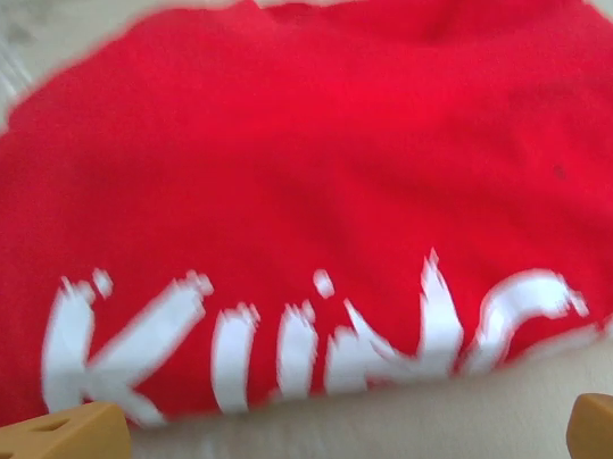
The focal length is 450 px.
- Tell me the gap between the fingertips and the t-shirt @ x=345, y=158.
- 3.0 inches
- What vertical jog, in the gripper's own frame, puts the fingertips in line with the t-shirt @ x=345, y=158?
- up: 1.5 inches
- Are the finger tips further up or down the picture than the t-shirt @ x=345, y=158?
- down
